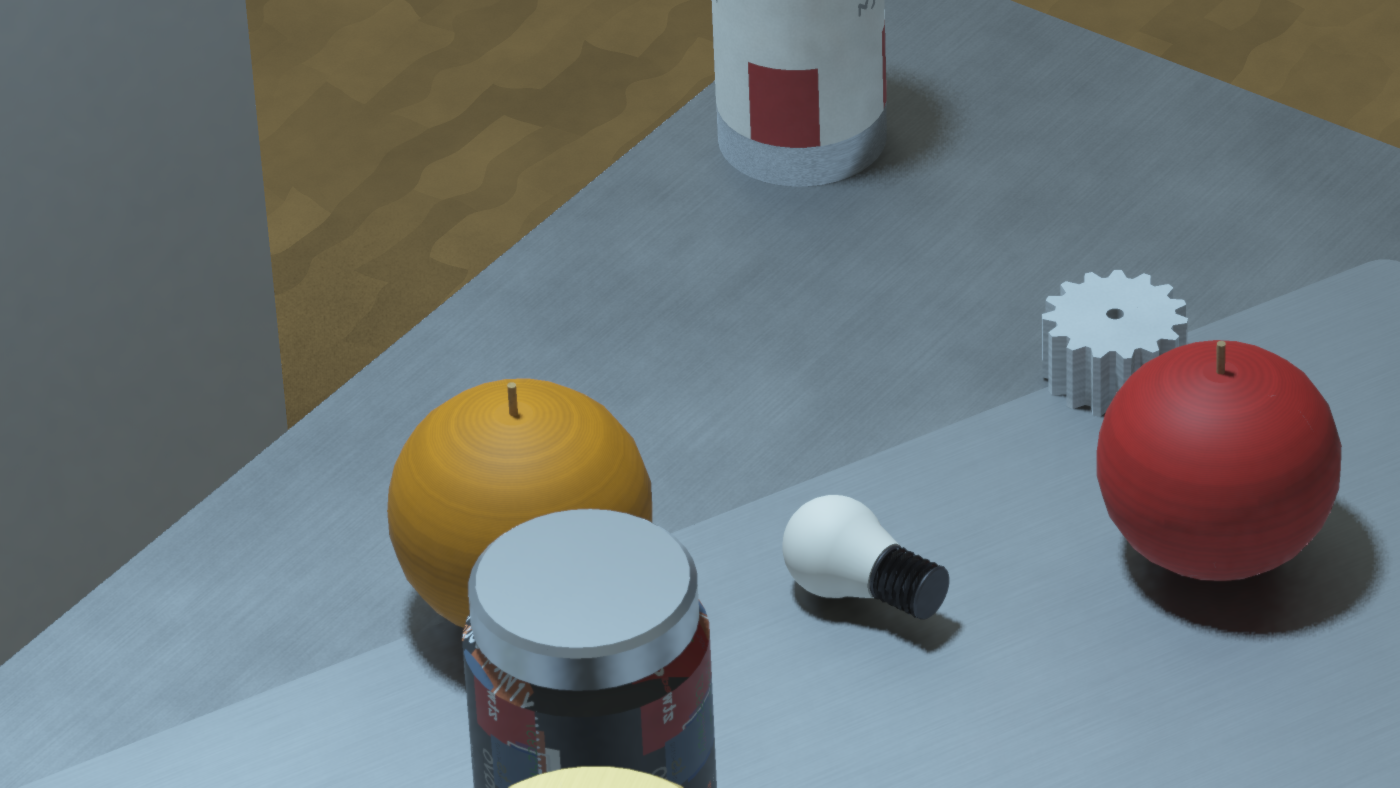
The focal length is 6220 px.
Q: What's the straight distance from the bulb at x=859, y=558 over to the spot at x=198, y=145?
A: About 1.9 ft apart.
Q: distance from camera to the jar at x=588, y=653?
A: Maybe 5.3 ft.
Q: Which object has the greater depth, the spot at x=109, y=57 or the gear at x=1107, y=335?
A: The spot at x=109, y=57 sits farther back.
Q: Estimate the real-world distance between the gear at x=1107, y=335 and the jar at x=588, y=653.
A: About 1.0 ft.
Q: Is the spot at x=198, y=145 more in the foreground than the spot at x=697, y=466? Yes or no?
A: No
